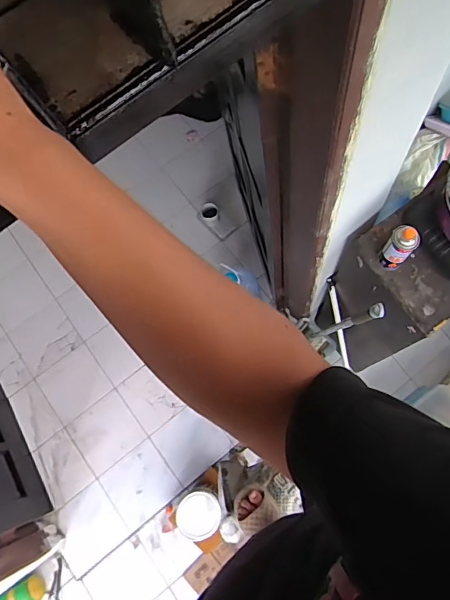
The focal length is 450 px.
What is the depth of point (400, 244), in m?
1.13
